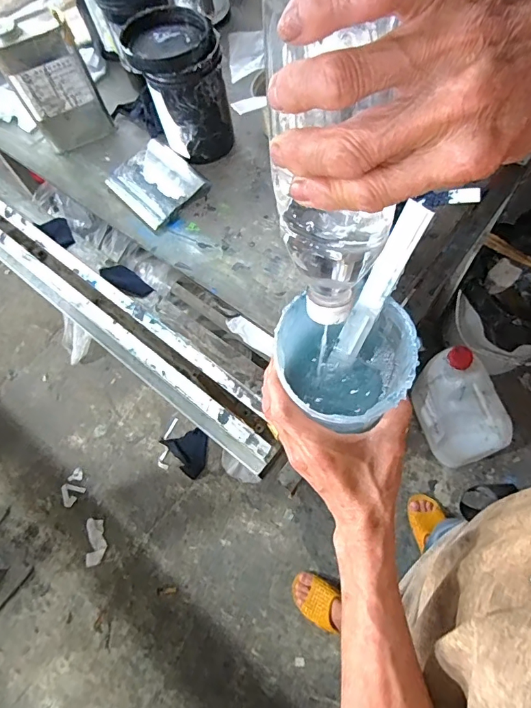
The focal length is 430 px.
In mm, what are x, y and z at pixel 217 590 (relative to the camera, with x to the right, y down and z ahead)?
(-118, 578, 1116)

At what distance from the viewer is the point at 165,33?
529 mm

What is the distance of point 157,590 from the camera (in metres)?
1.114

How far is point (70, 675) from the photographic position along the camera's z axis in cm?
106.0

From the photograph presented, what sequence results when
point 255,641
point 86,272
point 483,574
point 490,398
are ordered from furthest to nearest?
point 255,641, point 490,398, point 86,272, point 483,574

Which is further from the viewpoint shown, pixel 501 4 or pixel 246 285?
pixel 246 285

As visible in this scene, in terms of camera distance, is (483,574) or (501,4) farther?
(483,574)

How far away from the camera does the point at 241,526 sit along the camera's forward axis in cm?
117.2

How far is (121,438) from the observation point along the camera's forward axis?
4.176 ft

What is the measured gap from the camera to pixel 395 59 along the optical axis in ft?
0.468

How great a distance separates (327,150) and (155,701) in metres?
1.247

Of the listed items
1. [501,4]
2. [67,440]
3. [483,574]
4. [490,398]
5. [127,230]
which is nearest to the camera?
[501,4]

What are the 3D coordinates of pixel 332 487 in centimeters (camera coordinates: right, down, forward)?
(5.0, 9.9, 33.2)

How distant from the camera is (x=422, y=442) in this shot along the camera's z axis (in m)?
1.218

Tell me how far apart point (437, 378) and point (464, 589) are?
0.759 metres

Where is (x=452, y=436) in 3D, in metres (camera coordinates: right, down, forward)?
(0.443, 0.193, 1.038)

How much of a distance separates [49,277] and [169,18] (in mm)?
365

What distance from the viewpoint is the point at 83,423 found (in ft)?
4.278

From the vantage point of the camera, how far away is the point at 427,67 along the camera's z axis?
5.68 inches

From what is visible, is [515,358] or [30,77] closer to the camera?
[30,77]

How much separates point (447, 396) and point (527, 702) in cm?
86.3

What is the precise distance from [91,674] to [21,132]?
3.777 ft

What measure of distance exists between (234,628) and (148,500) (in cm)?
37.6
